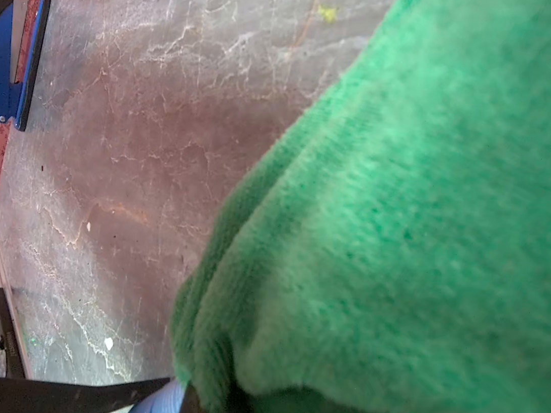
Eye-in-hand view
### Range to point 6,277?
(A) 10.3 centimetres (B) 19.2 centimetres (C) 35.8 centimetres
C

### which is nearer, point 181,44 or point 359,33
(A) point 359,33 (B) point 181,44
A

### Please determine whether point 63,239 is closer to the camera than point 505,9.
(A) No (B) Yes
A

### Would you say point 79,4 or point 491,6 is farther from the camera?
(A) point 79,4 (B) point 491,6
A

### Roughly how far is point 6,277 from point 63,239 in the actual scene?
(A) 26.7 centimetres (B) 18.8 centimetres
B

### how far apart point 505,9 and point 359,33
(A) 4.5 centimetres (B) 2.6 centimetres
A

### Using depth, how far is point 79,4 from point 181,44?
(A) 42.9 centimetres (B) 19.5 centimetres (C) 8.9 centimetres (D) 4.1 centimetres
B

